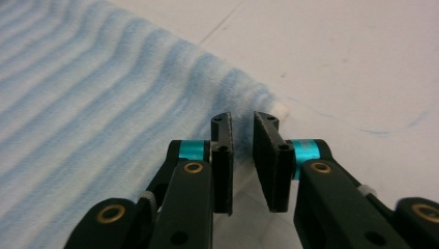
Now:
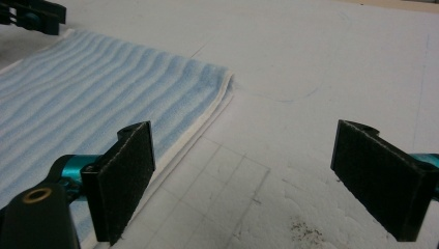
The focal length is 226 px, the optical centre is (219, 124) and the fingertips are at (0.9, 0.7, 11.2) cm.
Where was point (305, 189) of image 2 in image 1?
out of view
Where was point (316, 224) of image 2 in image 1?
out of view
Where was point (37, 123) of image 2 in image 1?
out of view
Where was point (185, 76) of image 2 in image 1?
[193, 85]
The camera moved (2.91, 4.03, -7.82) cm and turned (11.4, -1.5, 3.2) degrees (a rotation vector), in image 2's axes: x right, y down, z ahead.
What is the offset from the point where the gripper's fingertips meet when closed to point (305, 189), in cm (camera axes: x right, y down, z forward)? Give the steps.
In image 1: out of view, so can't triangulate
Depth ≈ 13.9 cm
Right of the camera = (x - centre x) × depth / focal length = (305 - 219) × 13.9 / 226 = 5.3 cm
Down from the camera = (y - centre y) × depth / focal length = (189 - 124) × 13.9 / 226 = 4.0 cm
Offset = (right, down, depth) - fingertips = (5.3, 4.0, 13.9) - (0.9, 0.7, 11.2) = (4.4, 3.3, 2.7) cm
Would closing now pinch that exact spot? no
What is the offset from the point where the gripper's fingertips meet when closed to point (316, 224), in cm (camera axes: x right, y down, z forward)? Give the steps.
In image 1: out of view, so can't triangulate
Depth ≈ 12.5 cm
Right of the camera = (x - centre x) × depth / focal length = (316 - 219) × 12.5 / 226 = 5.4 cm
Down from the camera = (y - centre y) × depth / focal length = (224 - 124) × 12.5 / 226 = 5.5 cm
Offset = (right, down, depth) - fingertips = (5.4, 5.5, 12.5) - (0.9, 0.7, 11.2) = (4.5, 4.8, 1.3) cm
Would closing now pinch that exact spot? no
